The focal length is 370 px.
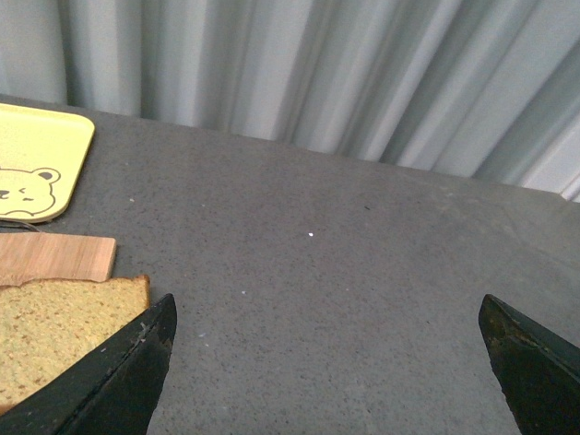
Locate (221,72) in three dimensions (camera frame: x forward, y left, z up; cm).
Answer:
(60.6, 11.2, 23.9)

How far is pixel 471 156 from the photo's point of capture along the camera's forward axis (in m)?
0.764

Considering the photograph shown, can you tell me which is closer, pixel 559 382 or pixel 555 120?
pixel 559 382

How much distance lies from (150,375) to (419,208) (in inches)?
24.68

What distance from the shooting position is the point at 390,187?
2.235 ft

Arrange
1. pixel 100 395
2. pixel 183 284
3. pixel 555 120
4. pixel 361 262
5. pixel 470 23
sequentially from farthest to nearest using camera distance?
1. pixel 555 120
2. pixel 470 23
3. pixel 361 262
4. pixel 183 284
5. pixel 100 395

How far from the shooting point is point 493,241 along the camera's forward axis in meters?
0.637

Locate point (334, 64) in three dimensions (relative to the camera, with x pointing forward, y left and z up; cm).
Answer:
(62.8, -7.6, 26.2)

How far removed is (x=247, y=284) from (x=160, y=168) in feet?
0.755

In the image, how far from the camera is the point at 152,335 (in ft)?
0.273

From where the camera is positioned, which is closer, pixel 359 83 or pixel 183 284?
pixel 183 284

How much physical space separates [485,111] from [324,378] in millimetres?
606

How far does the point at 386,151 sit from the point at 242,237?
0.423 m

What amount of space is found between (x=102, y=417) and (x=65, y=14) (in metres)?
0.622

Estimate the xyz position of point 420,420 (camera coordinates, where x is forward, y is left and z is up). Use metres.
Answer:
(0.345, -0.125, -0.194)

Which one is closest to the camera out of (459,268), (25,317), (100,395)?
(100,395)

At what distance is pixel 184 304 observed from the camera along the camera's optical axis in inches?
14.54

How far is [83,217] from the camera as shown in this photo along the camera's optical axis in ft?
1.363

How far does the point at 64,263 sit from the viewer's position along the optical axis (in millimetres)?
345

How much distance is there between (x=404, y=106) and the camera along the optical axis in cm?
66.6

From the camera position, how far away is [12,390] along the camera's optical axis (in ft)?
0.837

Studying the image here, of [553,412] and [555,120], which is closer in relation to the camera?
[553,412]

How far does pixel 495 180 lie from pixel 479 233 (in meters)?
0.250
